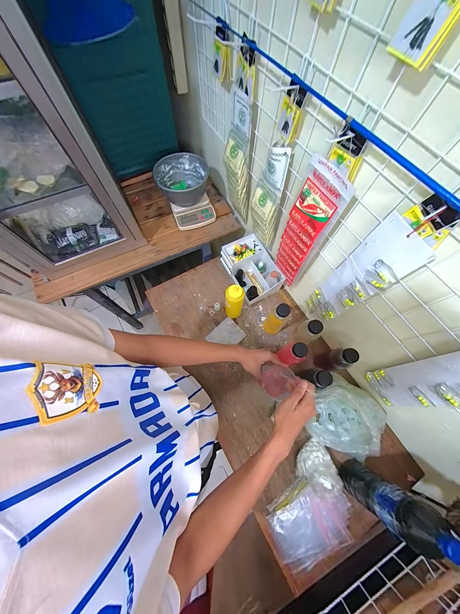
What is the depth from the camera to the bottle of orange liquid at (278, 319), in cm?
69.7
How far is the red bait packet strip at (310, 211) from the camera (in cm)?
56.1
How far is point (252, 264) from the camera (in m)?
0.750
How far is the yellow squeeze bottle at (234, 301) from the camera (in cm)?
71.7
